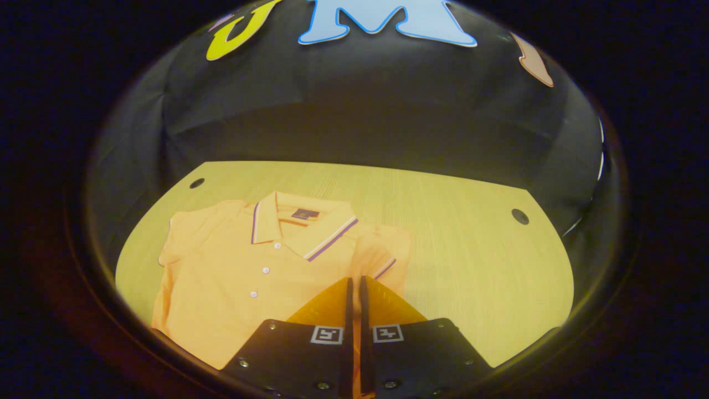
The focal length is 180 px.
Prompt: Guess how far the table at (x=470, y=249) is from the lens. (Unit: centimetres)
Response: Estimated at 22.3 cm.

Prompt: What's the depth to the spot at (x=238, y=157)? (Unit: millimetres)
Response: The depth is 439 mm.

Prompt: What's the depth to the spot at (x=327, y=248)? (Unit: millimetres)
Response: Its depth is about 229 mm.

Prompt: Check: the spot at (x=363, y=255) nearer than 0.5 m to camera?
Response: Yes

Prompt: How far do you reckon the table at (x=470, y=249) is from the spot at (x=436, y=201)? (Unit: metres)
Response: About 0.123 m apart.

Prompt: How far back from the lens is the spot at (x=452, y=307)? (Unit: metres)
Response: 0.156 m.

